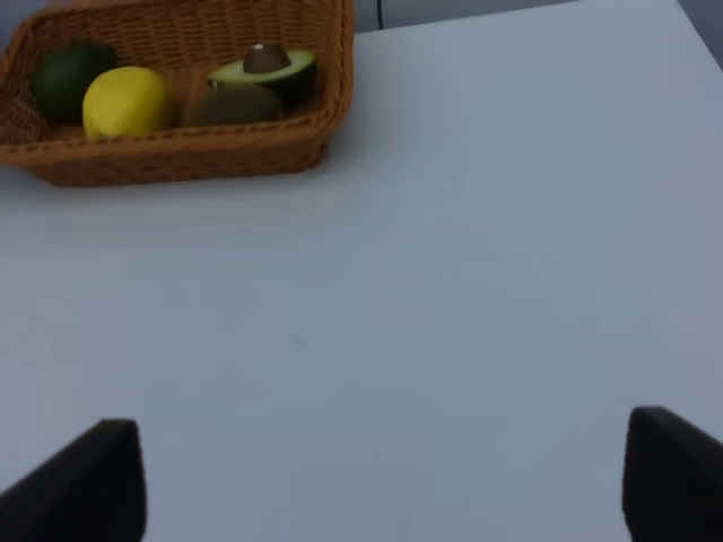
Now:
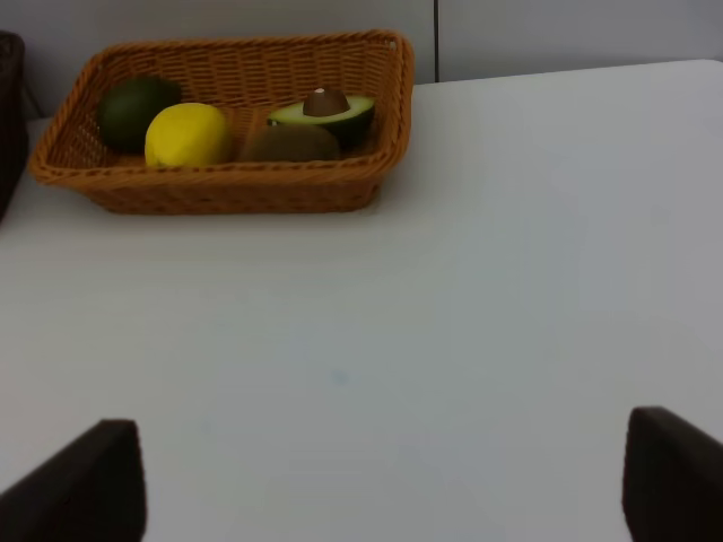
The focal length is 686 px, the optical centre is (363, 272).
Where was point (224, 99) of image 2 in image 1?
[163, 60]
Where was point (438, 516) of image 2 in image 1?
[398, 465]
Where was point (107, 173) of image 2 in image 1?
[47, 147]
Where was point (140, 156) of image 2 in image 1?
[80, 126]
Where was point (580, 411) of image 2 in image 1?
[528, 355]
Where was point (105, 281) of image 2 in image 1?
[56, 258]
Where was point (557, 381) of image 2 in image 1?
[506, 327]
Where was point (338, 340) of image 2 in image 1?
[294, 302]
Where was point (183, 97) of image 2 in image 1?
[119, 60]
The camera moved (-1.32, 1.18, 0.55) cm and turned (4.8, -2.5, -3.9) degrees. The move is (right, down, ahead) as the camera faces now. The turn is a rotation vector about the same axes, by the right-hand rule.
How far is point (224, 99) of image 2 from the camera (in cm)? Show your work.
Same point in image 1: (163, 60)
Lens distortion: small
Without the rotation = (163, 60) rotated by (-4.8, 2.5, 3.9) degrees = (212, 112)
Shift in y = 112 − 99 = 13 px
Pixels from centre = 112 − 272 = -160 px
Depth = (focal length × move down − pixels from centre × move ahead) / shift = (686 × 1.18 − (-160) × 0.55) / 13 = (809.48 − (-88)) / 13 = 897.48 / 13 = 69.0 cm
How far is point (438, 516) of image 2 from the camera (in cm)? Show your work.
Same point in image 1: (398, 465)
Lens distortion: small
Without the rotation = (398, 465) rotated by (-4.8, 2.5, 3.9) degrees = (414, 532)
Shift in x = 414 − 438 = -24 px
Pixels from centre = 414 − 363 = 51 px
Depth = (focal length × move right − pixels from centre × move ahead) / shift = (686 × (-1.32) − 51 × 0.55) / (-24) = (-905.52 − 28.05) / (-24) = -933.57 / (-24) = 38.9 cm
